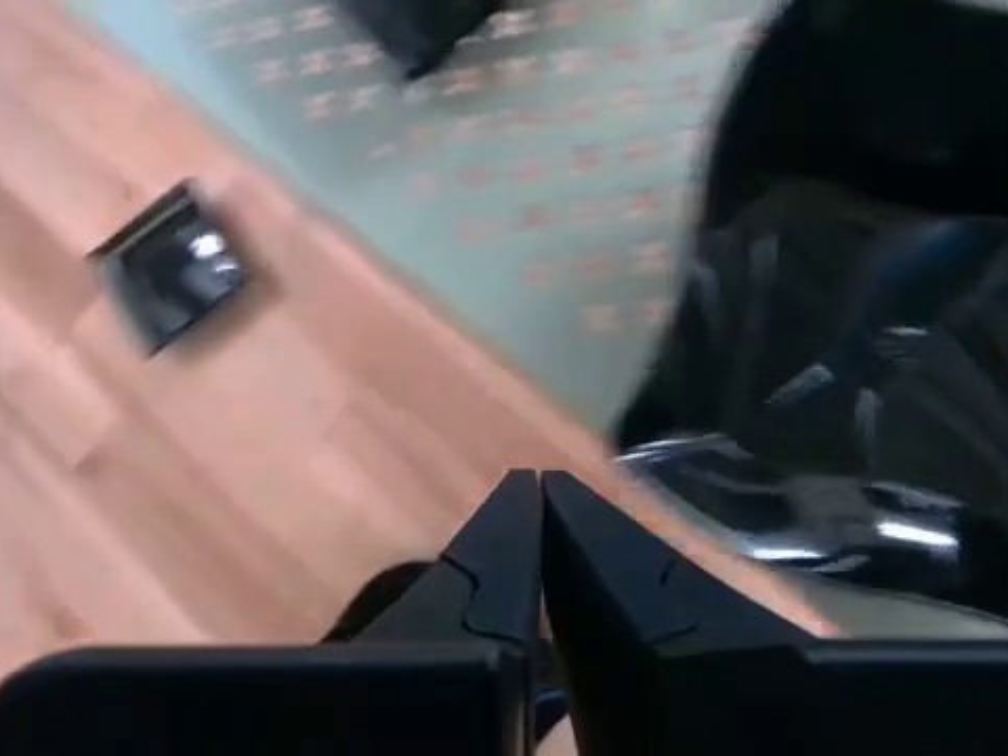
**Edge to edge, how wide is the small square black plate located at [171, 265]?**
2.5 in

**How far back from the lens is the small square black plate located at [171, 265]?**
12.7 in

